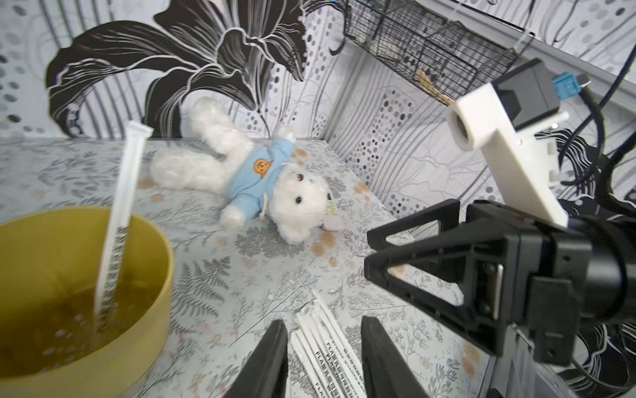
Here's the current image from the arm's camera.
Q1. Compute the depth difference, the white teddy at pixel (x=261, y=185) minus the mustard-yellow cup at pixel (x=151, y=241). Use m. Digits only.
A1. 0.205

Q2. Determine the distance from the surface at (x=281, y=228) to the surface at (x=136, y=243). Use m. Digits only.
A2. 0.231

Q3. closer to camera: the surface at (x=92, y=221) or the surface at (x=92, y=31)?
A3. surface at (x=92, y=221)

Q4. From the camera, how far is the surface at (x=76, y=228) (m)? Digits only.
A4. 0.184

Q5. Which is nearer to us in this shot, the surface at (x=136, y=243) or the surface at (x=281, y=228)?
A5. surface at (x=136, y=243)

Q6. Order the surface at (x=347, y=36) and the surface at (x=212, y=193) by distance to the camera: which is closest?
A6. surface at (x=212, y=193)

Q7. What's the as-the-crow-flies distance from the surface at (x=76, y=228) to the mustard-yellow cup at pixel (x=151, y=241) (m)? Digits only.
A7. 0.054

